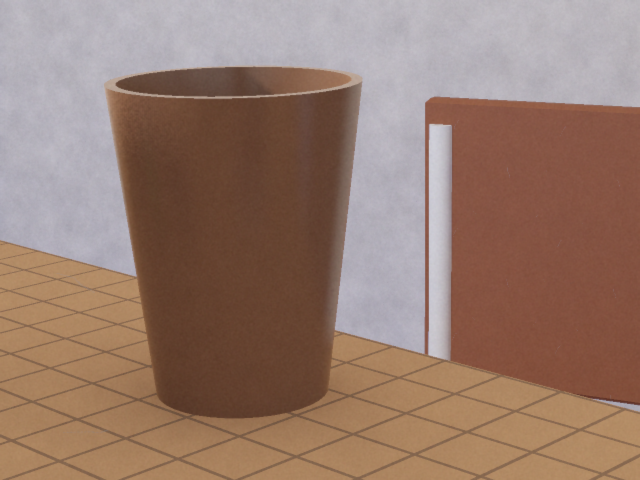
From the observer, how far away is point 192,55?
2.65 metres

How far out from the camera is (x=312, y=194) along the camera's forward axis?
37.2 cm

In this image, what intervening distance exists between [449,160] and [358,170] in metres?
0.86

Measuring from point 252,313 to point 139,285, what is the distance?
0.04 m

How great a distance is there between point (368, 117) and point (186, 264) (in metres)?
2.15

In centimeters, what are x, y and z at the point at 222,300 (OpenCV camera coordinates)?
(-2.5, 1.6, 37.4)

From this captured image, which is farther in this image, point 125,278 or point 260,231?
point 125,278

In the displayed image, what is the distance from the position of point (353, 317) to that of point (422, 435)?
2.24 meters

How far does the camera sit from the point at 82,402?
1.310ft

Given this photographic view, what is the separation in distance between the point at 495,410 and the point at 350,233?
2191mm

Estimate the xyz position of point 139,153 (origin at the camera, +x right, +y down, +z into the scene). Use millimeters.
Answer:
(-46, -22, 370)

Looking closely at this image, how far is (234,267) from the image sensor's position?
37.0 cm

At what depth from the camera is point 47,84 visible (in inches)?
110.65

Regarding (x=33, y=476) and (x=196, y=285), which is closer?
(x=33, y=476)

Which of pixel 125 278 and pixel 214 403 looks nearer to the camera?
pixel 214 403

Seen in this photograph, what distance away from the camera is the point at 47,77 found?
9.209 feet

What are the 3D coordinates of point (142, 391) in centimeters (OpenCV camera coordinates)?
(-5.0, 4.3, 40.7)

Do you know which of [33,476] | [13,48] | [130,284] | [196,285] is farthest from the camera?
[13,48]

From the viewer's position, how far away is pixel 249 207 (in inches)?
14.38

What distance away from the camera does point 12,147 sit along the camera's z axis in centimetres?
288.3

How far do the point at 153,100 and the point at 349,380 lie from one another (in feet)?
0.34

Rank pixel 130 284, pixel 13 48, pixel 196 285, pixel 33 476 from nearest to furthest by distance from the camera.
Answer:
pixel 33 476
pixel 196 285
pixel 130 284
pixel 13 48

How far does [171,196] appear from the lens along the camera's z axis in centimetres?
36.8
